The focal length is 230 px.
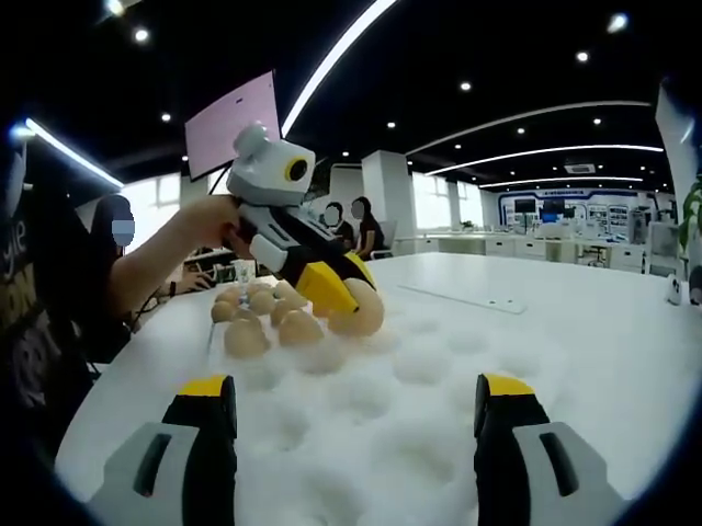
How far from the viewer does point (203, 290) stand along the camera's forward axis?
2.037 feet

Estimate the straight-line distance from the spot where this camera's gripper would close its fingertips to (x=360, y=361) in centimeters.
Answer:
4.5

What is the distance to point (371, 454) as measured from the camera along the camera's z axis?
81mm

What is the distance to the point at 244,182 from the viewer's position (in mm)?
181

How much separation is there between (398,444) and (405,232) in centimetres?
478.2

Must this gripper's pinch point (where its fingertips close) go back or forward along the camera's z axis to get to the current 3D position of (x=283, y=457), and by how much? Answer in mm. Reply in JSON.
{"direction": "back", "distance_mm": 48}

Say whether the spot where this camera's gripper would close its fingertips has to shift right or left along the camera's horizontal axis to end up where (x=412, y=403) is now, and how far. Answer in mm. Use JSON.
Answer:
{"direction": "right", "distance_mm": 22}

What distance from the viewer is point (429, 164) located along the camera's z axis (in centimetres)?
530.7

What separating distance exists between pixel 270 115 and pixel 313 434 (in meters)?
0.99

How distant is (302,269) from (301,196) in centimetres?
10.2

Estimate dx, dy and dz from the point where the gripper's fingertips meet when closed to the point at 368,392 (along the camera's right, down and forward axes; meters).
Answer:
(-0.003, 0.020, 0.003)

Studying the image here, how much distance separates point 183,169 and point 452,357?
553.4cm

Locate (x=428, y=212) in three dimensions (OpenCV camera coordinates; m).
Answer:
(1.977, -1.625, 5.873)

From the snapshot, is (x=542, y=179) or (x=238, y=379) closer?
(x=238, y=379)

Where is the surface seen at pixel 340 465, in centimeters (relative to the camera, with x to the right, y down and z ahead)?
(-0.6, 8.5, 7.6)

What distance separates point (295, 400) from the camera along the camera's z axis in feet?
0.41

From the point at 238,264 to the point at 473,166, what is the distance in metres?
6.38

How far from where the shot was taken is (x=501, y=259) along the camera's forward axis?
2.708 ft

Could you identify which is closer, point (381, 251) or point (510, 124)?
point (381, 251)

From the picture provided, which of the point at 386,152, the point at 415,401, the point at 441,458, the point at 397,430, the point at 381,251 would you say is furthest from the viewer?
the point at 386,152

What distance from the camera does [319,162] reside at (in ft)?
6.29

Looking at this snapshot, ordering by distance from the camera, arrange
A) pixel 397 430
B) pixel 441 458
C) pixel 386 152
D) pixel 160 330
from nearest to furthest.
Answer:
pixel 441 458, pixel 397 430, pixel 160 330, pixel 386 152

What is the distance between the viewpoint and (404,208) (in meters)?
4.61

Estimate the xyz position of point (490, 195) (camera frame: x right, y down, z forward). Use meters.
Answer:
(4.241, -2.398, 6.048)

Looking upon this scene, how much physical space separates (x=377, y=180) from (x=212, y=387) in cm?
476.5

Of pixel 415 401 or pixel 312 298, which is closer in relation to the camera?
pixel 415 401

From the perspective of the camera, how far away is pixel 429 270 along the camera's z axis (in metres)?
0.70
